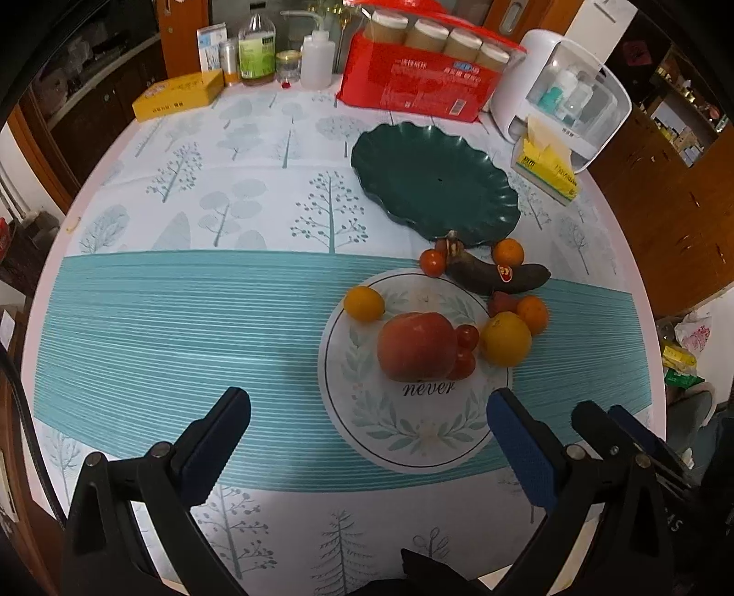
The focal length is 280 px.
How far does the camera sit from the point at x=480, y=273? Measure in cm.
26.9 cm.
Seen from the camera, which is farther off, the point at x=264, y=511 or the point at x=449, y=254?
The point at x=449, y=254.
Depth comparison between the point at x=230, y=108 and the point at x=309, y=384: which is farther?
The point at x=230, y=108.
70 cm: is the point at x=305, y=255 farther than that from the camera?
No.
